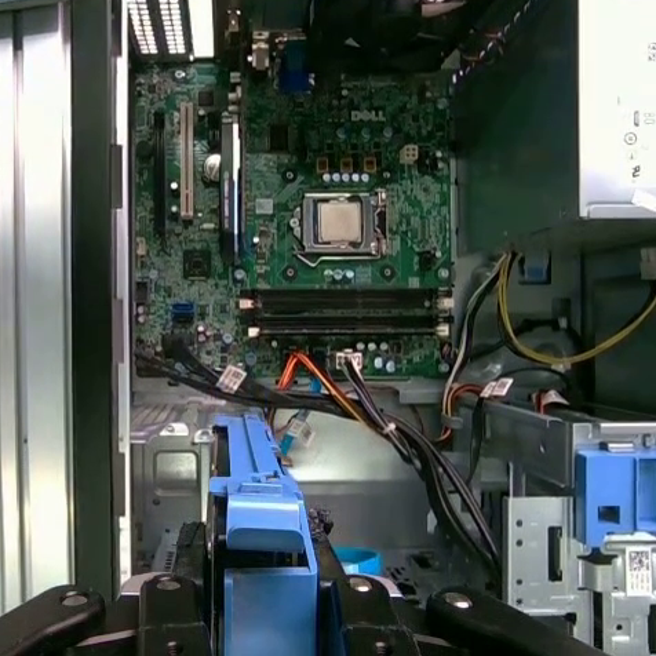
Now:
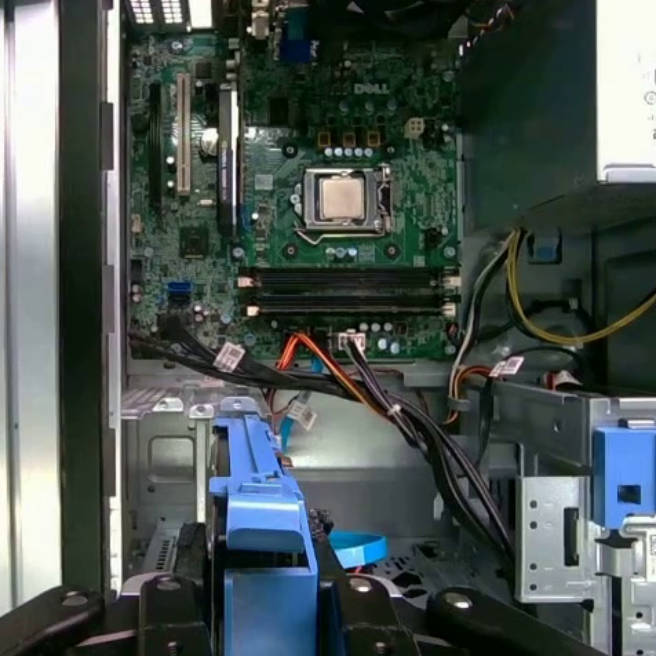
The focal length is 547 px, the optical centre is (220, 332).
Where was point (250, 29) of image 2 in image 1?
[250, 59]
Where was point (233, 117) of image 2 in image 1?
[235, 149]
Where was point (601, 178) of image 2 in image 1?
[583, 214]
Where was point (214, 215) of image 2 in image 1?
[216, 238]
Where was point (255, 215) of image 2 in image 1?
[256, 238]
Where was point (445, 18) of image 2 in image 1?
[439, 52]
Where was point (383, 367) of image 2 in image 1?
[380, 384]
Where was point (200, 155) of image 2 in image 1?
[203, 180]
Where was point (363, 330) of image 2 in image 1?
[359, 349]
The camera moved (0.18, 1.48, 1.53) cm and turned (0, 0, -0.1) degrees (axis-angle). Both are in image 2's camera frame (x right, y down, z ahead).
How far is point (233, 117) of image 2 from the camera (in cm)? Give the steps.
Same point in image 1: (235, 149)
Lens distortion: small
With the camera's turn undone = (235, 149) rotated by (0, 0, 0.1) degrees = (235, 149)
Shift in y = 149 - 117 = 32 px
Pixels from centre = 149 - 332 = -183 px
Depth = (focal length * move down - pixels from centre * move ahead) / shift = (547 * 1.48 - (-183) * 1.53) / 32 = (809.56 - (-279.99)) / 32 = 1089.55 / 32 = 34.0 cm
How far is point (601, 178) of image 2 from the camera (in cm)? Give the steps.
Same point in image 1: (583, 214)
Lens distortion: small
With the camera's turn undone = (583, 214) rotated by (0, 0, 0.1) degrees = (583, 215)
Shift in y = 215 - 178 = 37 px
Pixels from centre = 215 - 332 = -117 px
Depth = (focal length * move down - pixels from centre * move ahead) / shift = (547 * 1.48 - (-117) * 1.53) / 37 = (809.56 - (-179.01)) / 37 = 988.57 / 37 = 26.7 cm
